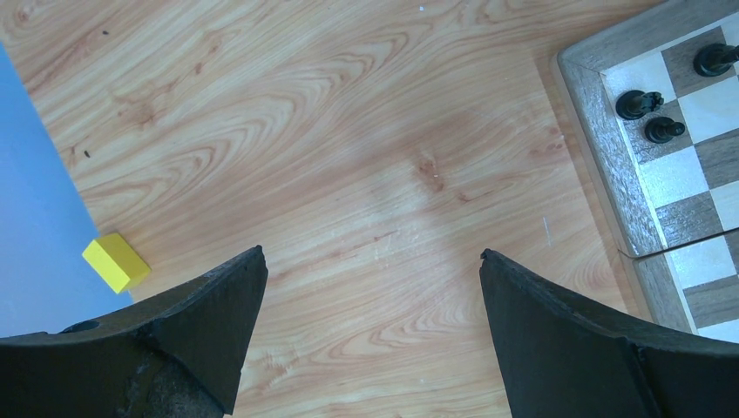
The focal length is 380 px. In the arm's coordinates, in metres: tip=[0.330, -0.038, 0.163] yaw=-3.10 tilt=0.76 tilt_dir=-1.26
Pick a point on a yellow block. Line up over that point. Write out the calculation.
Yellow block: at (109, 252)
Spot straight below the gripper: (419, 204)
Gap right in the picture ≈ -0.279 m
Gap up in the picture ≈ -0.053 m
Picture right, in the arm's axes = (cos(yaw), sin(yaw)) = (cos(-3.10), sin(-3.10)) = (-0.999, -0.042)
Picture up, in the arm's axes = (-sin(yaw), cos(yaw)) = (0.042, -0.999)
Move = gap right × picture right + gap up × picture up = -0.279 × (-0.999, -0.042) + (-0.053) × (0.042, -0.999) = (0.276, 0.065) m
Goal = tip + move = (0.330, -0.038) + (0.276, 0.065) = (0.606, 0.027) m
Length of the move = √(0.276² + 0.065²) = 0.284 m
Already lined up (within 0.02 m)? 0.284 ≥ 0.02, so no
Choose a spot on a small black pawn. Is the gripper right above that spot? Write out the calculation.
Small black pawn: at (637, 102)
Spot straight below the gripper: (419, 204)
Gap right in the picture ≈ 0.127 m
Gap up in the picture ≈ 0.071 m
Picture right, in the arm's axes = (cos(yaw), sin(yaw)) = (cos(-3.10), sin(-3.10)) = (-0.999, -0.042)
Picture up, in the arm's axes = (-sin(yaw), cos(yaw)) = (0.042, -0.999)
Move = gap right × picture right + gap up × picture up = 0.127 × (-0.999, -0.042) + 0.071 × (0.042, -0.999) = (-0.124, -0.076) m
Goal = tip + move = (0.330, -0.038) + (-0.124, -0.076) = (0.206, -0.114) m
Length of the move = √((-0.124)² + (-0.076)²) = 0.145 m
Lined up (within 0.02 m)? 0.145 ≥ 0.02, so no
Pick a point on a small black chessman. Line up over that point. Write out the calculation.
Small black chessman: at (716, 56)
Spot straight below the gripper: (419, 204)
Gap right in the picture ≈ 0.167 m
Gap up in the picture ≈ 0.096 m
Picture right, in the arm's axes = (cos(yaw), sin(yaw)) = (cos(-3.10), sin(-3.10)) = (-0.999, -0.042)
Picture up, in the arm's axes = (-sin(yaw), cos(yaw)) = (0.042, -0.999)
Move = gap right × picture right + gap up × picture up = 0.167 × (-0.999, -0.042) + 0.096 × (0.042, -0.999) = (-0.163, -0.103) m
Goal = tip + move = (0.330, -0.038) + (-0.163, -0.103) = (0.167, -0.141) m
Length of the move = √((-0.163)² + (-0.103)²) = 0.193 m
Already lined up (within 0.02 m)? 0.193 ≥ 0.02, so no
